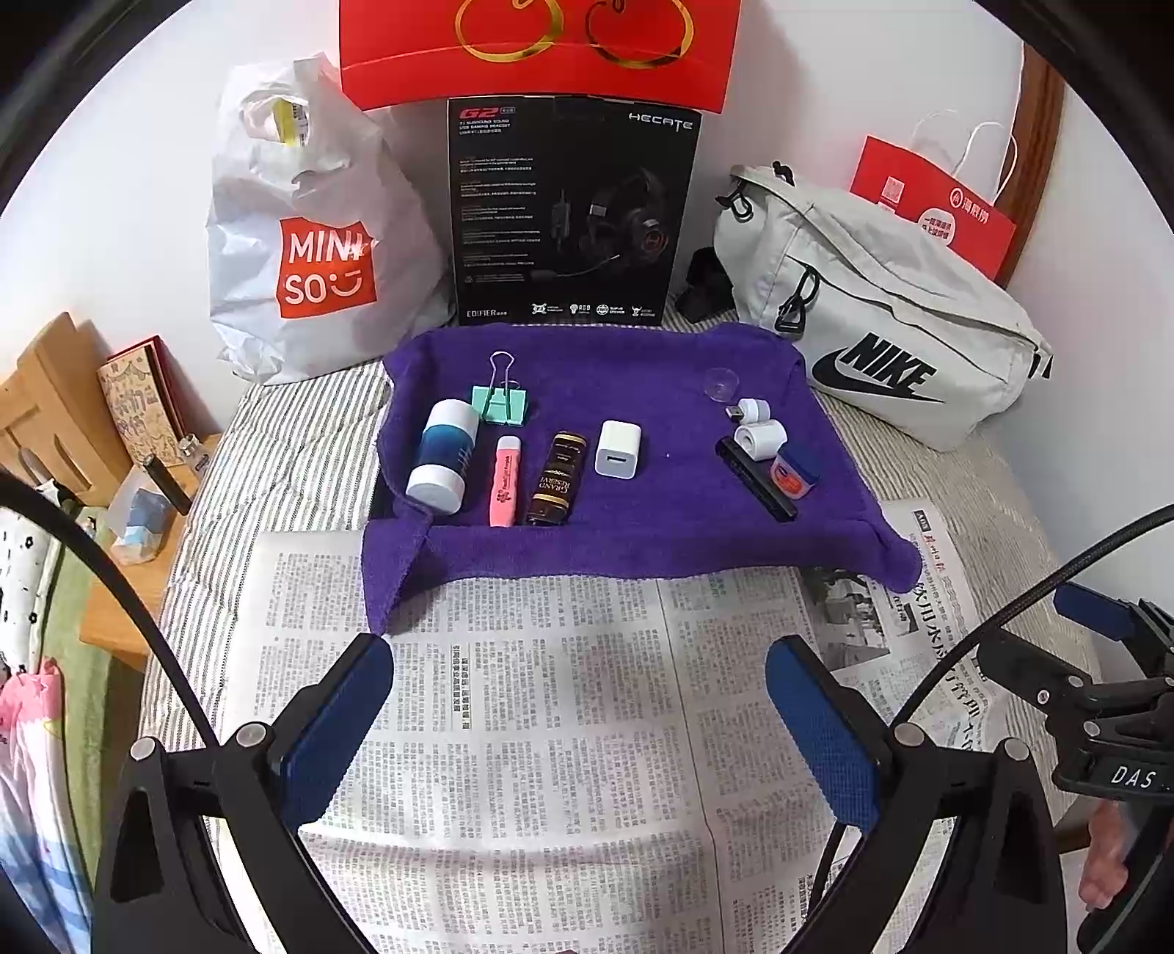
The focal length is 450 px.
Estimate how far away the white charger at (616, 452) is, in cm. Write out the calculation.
Physical size ~ 3.8 cm
Edge pixels: (613, 477), (622, 421)
Apparent size = sqrt((622 - 613)**2 + (477 - 421)**2) = 57 px
Depth = focal length * physical size / apparent size = 450 * 3.8 / 57 = 30.0 cm
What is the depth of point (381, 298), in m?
0.314
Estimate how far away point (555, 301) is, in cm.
40.6
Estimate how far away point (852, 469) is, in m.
0.289
